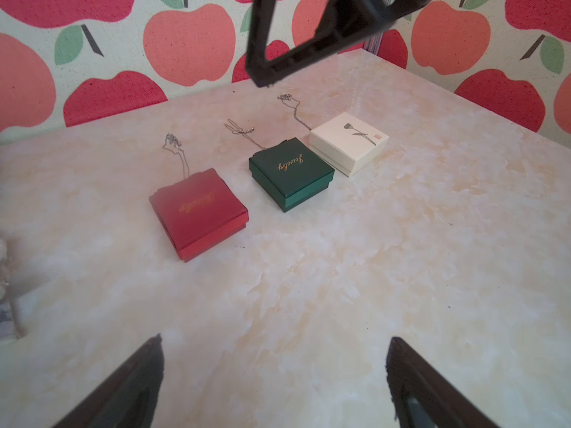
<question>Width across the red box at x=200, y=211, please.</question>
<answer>3.3 inches.</answer>
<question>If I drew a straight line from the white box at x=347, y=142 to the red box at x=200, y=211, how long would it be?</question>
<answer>9.2 inches.</answer>
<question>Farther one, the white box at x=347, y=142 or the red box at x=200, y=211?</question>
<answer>The white box.</answer>
